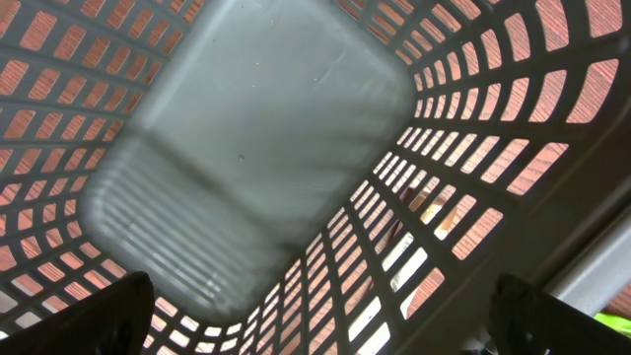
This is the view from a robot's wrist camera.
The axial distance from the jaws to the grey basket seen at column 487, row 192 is 6.4 centimetres.
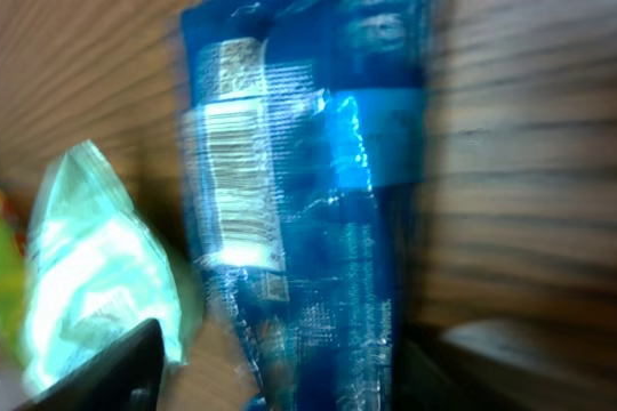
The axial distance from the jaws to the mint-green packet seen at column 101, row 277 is 2.8 centimetres.
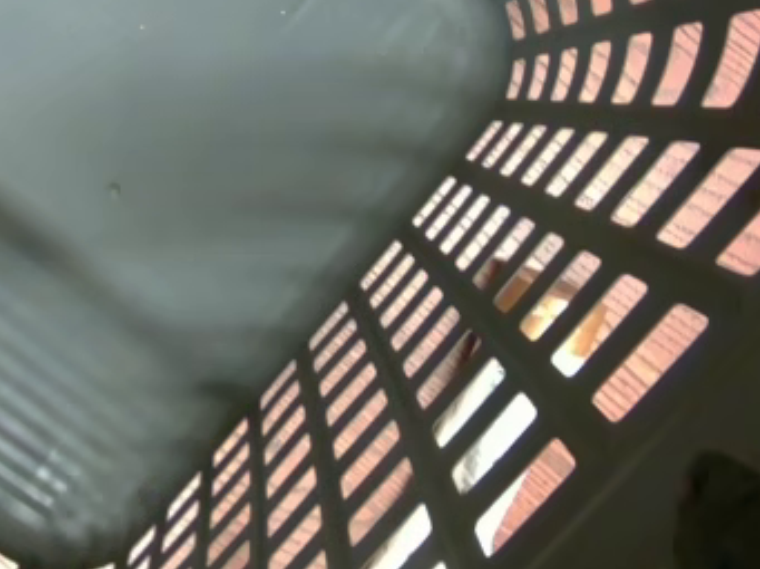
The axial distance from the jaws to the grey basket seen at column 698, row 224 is 7.3 centimetres.
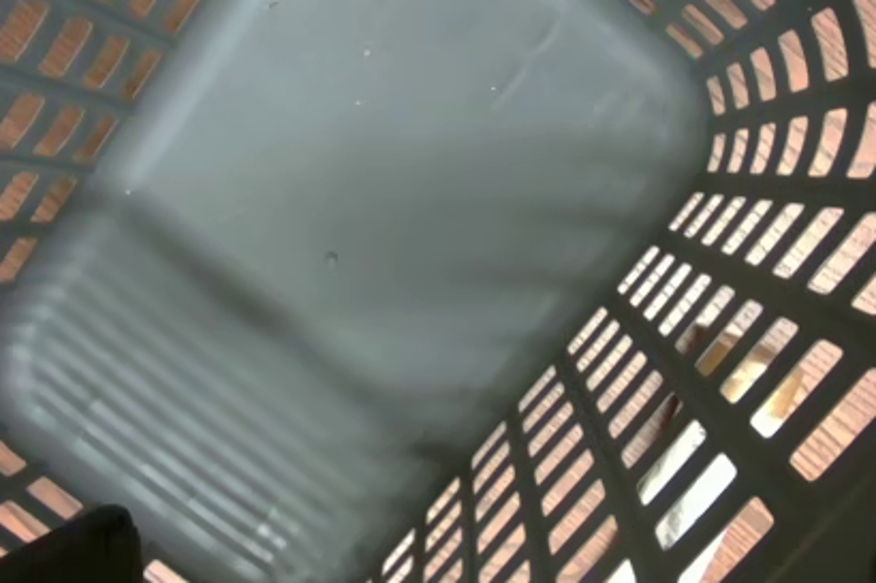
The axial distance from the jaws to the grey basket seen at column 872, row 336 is 6.0 centimetres.
